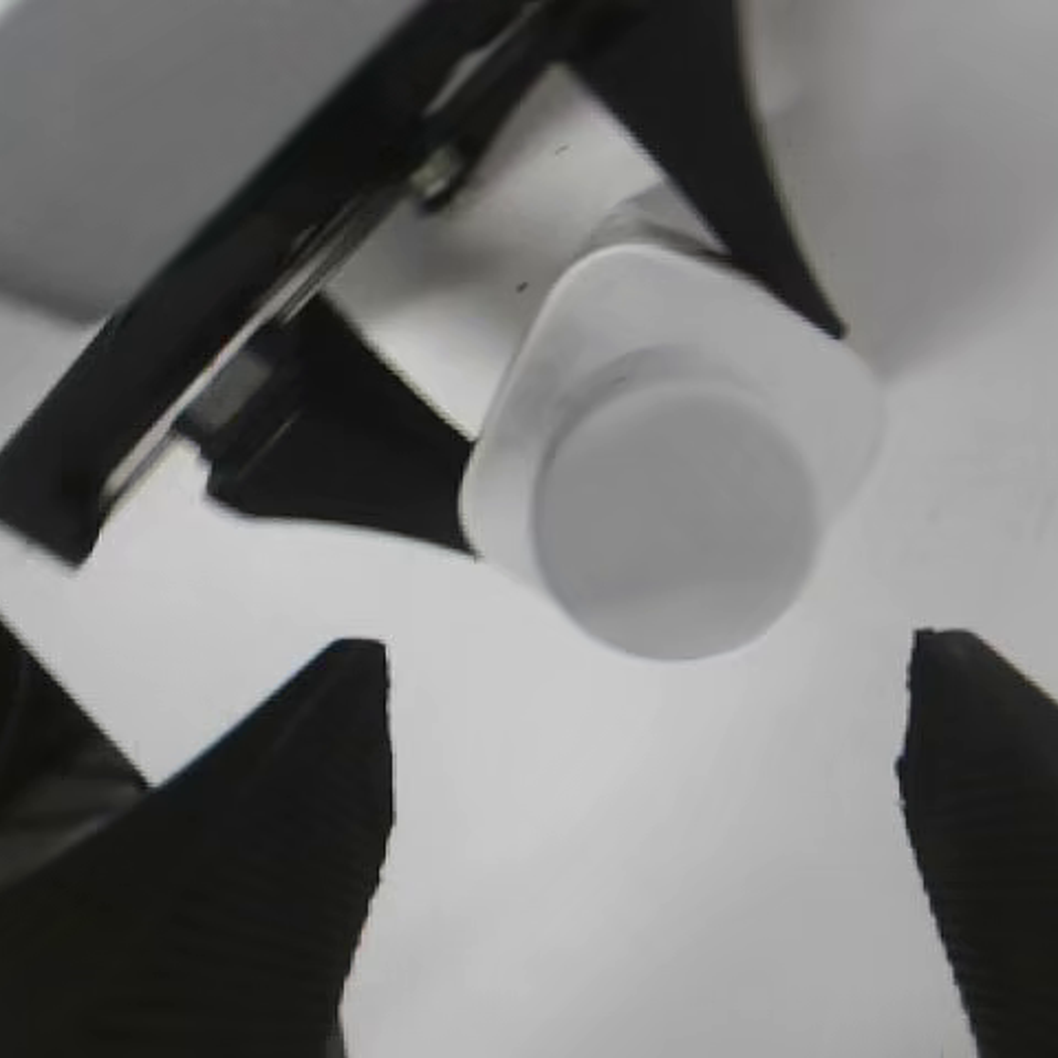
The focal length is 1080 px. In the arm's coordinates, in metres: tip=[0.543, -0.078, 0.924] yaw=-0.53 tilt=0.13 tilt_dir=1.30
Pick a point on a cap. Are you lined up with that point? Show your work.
Cap: pixel (675, 519)
Going straight down, the gripper lands at: (658, 620)
Offset right in the image ≈ 0.002 m
Offset up in the image ≈ 0.015 m
Image right, in the arm's axes = (cos(yaw), sin(yaw)) = (cos(-0.53), sin(-0.53)) = (0.863, -0.506)
Image up, in the arm's axes = (-sin(yaw), cos(yaw)) = (0.506, 0.863)
Move = offset right × image right + offset up × image up = 0.002 × (0.863, -0.506) + 0.015 × (0.506, 0.863) = (0.009, 0.012) m
New position = tip + move = (0.543, -0.078) + (0.009, 0.012) = (0.552, -0.066) m
Distance to move = √(0.009² + 0.012²) = 0.015 m
Lined up (within 0.02 m)? 0.015 < 0.02, so yes
